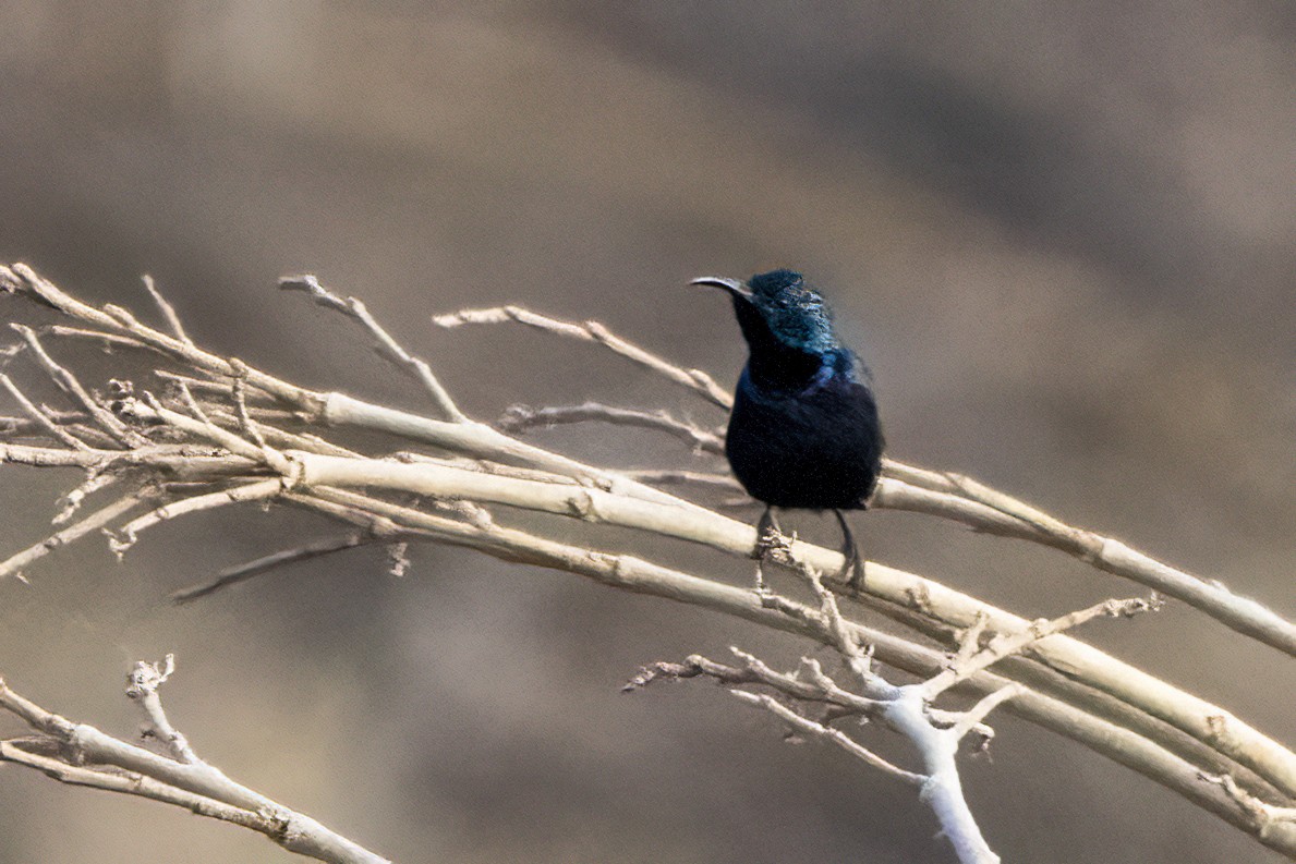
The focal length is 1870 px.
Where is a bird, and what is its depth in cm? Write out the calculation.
Position in the image: (800, 410)
Edges: (772, 272), (851, 588)
Size in pixels = √((851 - 772)² + (588 - 272)²) = 326 px
Real size ≈ 7.5 cm
Distance from the camera = focal length · real size / size in pixels = 1870 · 7.5 / 326 = 43.0 cm
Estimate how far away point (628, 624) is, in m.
0.44
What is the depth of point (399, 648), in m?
0.43
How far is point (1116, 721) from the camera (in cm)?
40.7
